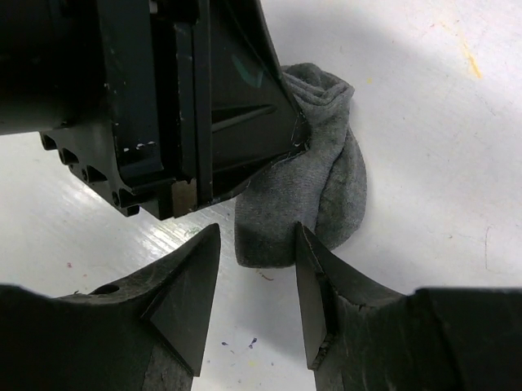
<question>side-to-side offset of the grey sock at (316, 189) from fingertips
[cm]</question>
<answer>right 2.8 cm</answer>
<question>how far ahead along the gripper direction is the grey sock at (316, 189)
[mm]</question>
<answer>19 mm</answer>
